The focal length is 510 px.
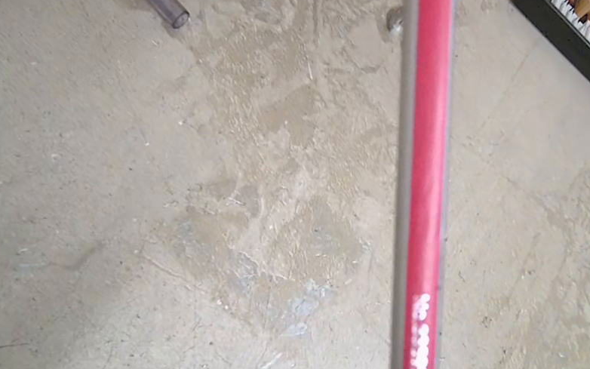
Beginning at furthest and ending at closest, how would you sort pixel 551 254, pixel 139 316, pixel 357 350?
pixel 551 254, pixel 357 350, pixel 139 316

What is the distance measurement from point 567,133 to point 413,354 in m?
0.343

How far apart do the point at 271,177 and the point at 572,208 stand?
8.37 inches

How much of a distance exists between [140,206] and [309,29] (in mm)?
134

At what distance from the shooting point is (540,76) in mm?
359

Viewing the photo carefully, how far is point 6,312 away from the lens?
0.209 metres

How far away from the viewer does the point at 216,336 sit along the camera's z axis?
22.6cm

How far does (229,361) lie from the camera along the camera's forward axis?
22.4 centimetres

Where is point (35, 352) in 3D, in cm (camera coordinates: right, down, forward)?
(-9.3, 6.0, 20.7)

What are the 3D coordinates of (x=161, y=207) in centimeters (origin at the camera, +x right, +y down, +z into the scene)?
(-5.6, 1.1, 24.0)

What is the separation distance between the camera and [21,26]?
0.252 m

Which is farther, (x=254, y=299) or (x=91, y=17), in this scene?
(x=91, y=17)

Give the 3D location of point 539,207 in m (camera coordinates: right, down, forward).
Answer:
(0.163, 0.014, 0.314)

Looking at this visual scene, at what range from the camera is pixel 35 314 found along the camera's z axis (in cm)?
21.2

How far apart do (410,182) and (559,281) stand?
284 mm

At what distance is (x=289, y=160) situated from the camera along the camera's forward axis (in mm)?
268

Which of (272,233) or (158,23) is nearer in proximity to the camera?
(272,233)

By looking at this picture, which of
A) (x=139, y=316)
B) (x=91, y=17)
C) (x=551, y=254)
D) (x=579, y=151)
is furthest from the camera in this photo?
(x=579, y=151)

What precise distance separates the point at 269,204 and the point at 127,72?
3.29 inches

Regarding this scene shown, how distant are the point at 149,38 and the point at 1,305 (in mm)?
127

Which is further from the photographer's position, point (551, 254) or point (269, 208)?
point (551, 254)

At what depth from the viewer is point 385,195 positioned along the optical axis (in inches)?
11.00

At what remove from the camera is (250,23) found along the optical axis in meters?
0.290
